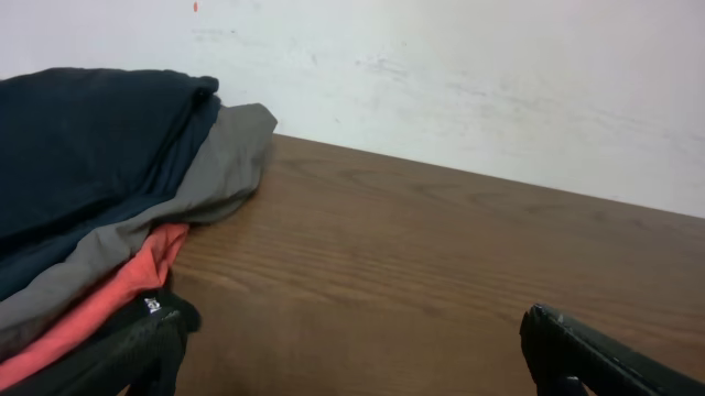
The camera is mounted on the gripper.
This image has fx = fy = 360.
From the tips of the fingers, how far is it to the cloth at pixel <106, 128>? Reply in plain English.
approx 370 mm
In which direction and by how much should the end effector translate sideways to align with the fabric at pixel <140, 276>? Reply in plain English.
Around 151 mm to the left.
With 300 mm more along my pointing direction, would I still be short of the fabric at pixel <140, 276>? (yes/no)
no
